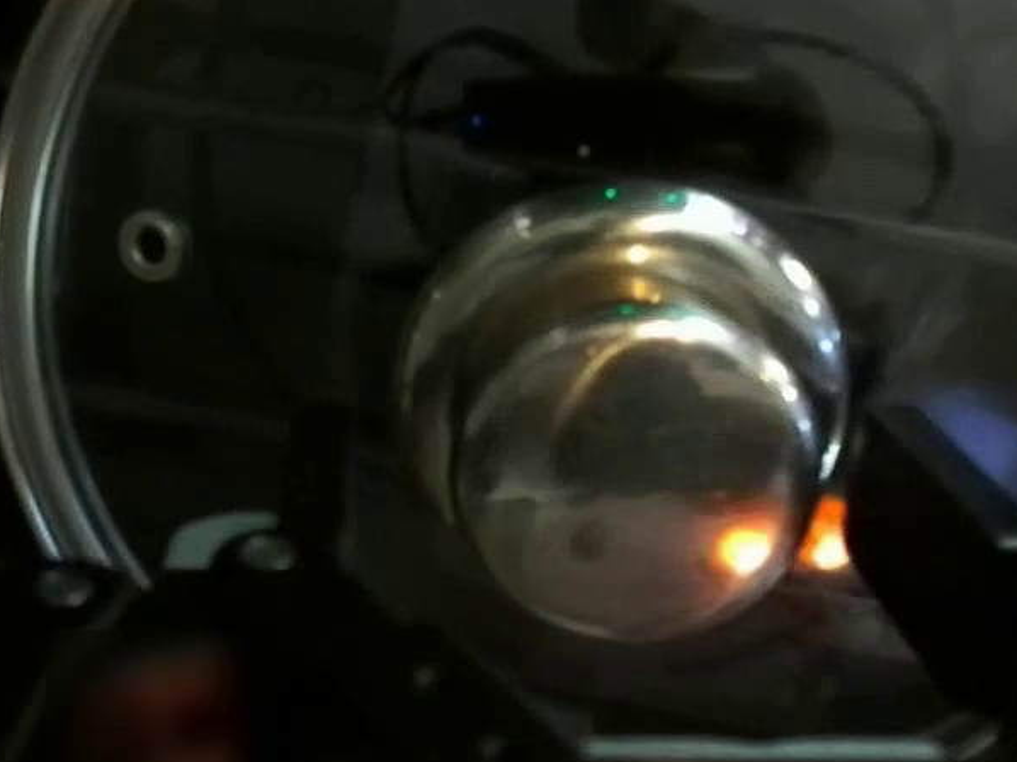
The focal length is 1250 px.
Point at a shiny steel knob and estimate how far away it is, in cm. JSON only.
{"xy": [619, 369], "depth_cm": 15.2}
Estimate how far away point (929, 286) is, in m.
0.19
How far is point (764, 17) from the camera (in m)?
0.18
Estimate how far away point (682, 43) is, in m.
0.18
